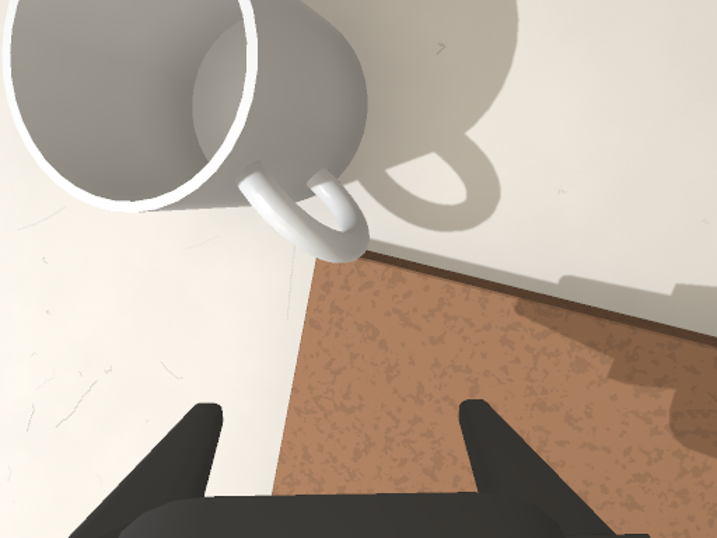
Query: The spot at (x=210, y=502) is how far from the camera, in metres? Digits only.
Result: 0.076
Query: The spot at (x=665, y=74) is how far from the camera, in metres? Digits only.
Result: 0.207
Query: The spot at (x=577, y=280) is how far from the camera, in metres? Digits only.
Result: 0.224
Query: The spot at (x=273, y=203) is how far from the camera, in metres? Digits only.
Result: 0.165
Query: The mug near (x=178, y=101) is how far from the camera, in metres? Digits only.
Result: 0.249
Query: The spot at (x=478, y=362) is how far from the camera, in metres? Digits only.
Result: 0.217
